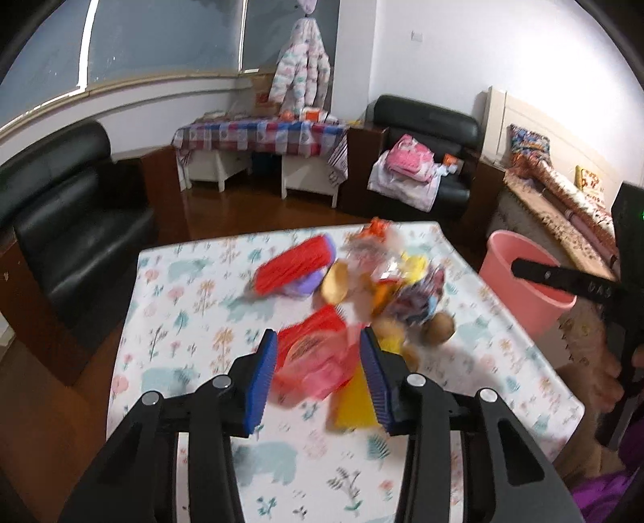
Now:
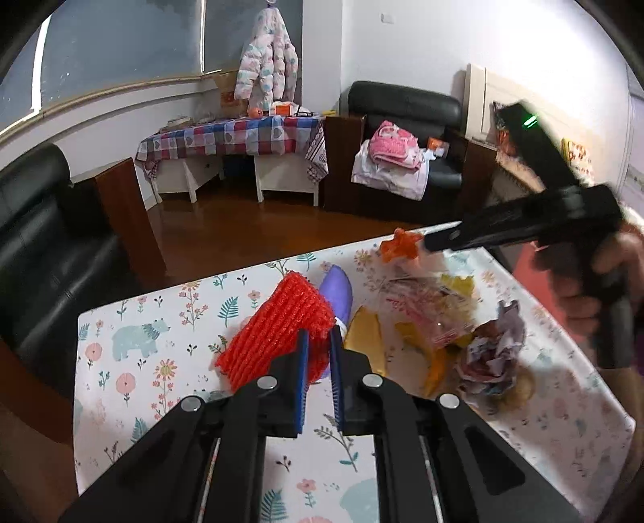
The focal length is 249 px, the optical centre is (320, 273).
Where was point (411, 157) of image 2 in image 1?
[424, 171]
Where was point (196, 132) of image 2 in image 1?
[230, 127]
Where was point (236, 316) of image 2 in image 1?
[259, 260]
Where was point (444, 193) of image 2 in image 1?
[452, 208]
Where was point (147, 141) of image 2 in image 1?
[183, 130]
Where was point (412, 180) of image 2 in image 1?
[422, 192]
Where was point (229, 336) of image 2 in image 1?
[252, 270]
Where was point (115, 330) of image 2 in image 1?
[171, 262]
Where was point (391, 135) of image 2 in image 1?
[409, 149]
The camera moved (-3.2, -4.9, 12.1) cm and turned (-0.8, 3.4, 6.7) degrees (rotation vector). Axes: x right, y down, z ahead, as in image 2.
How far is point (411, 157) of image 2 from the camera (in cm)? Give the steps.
Same point in image 1: (424, 171)
Lens distortion: too large to triangulate
Estimated depth ≈ 103.8 cm
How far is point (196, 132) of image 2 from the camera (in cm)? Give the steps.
Same point in image 1: (230, 127)
Lens distortion: too large to triangulate
Estimated depth ≈ 118.1 cm
